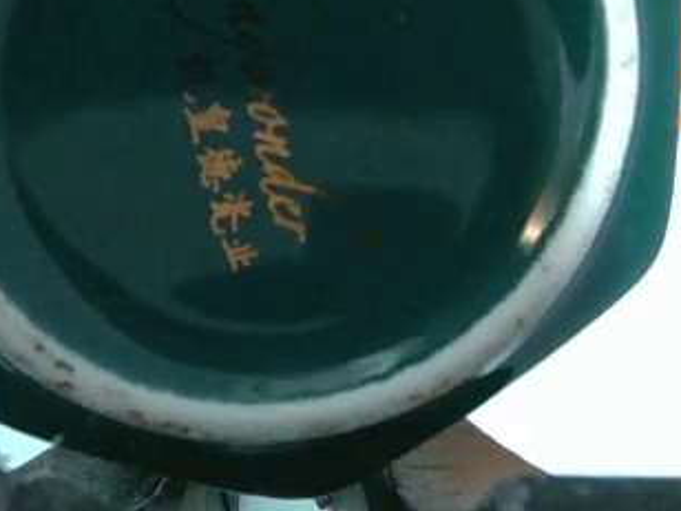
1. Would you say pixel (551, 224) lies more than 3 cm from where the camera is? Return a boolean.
true
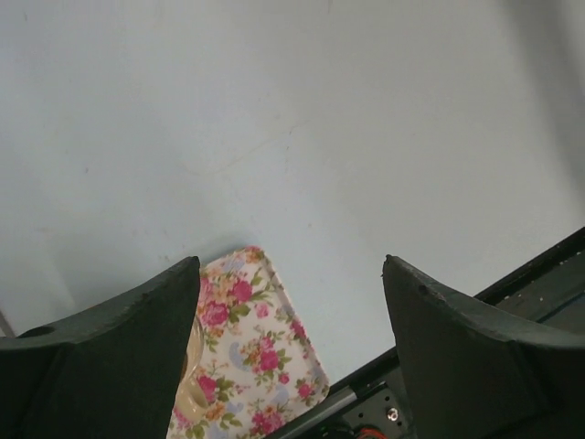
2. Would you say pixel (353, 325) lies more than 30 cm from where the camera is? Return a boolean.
true
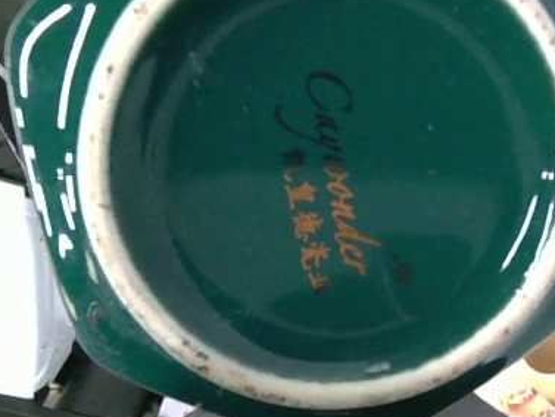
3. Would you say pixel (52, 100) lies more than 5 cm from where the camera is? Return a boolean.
true
